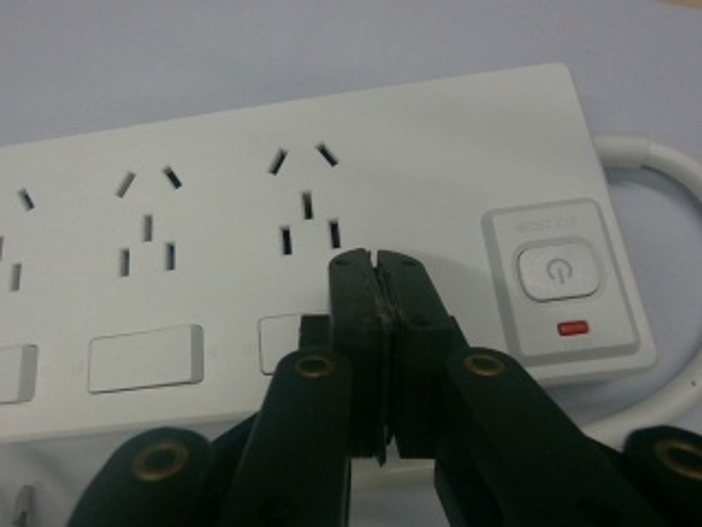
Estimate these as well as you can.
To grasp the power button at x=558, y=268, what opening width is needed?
about 17 mm
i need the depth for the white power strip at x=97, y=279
about 126 mm
